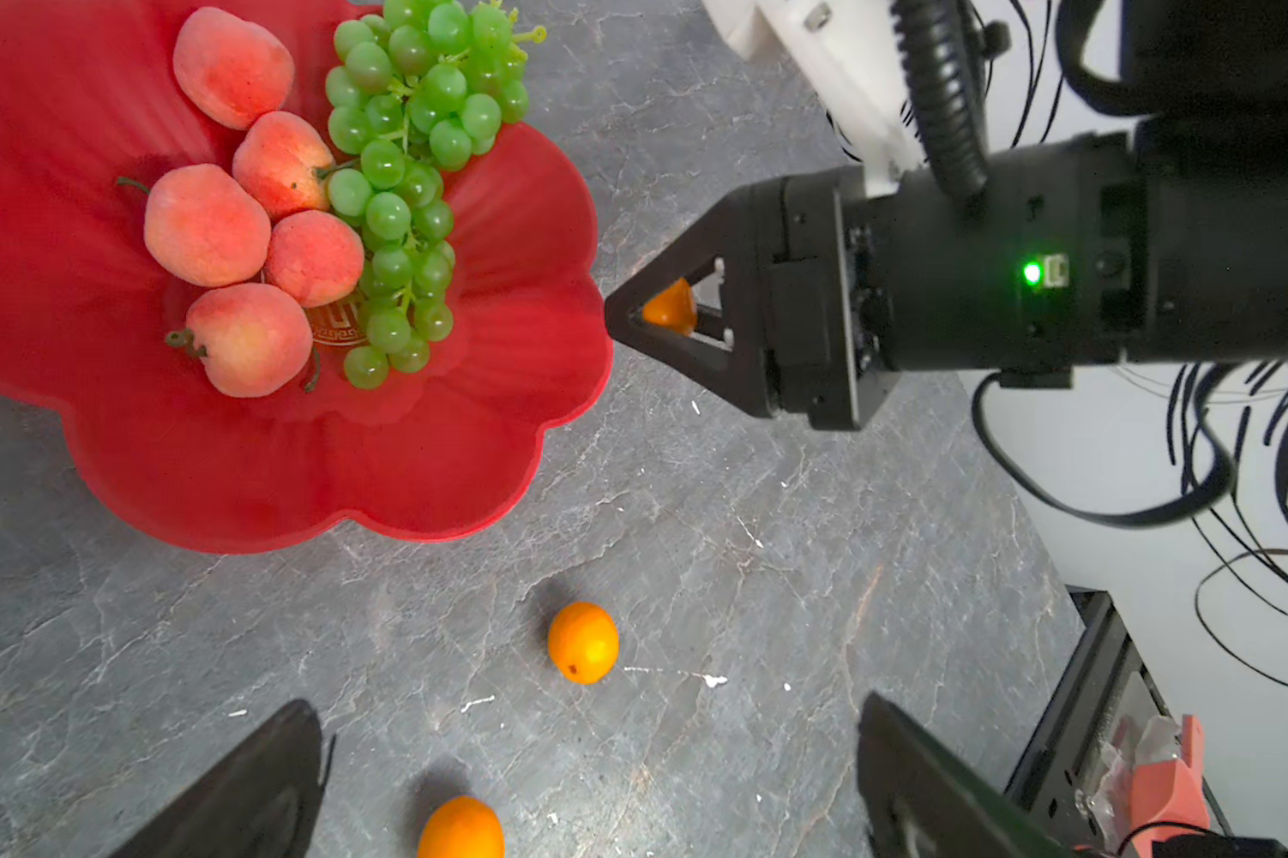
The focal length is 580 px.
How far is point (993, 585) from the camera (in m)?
0.479
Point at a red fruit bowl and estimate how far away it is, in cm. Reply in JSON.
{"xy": [34, 293], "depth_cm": 19.6}
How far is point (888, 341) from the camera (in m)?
0.168
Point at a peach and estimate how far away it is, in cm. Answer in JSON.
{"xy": [234, 64], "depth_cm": 23.5}
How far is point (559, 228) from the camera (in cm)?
31.0
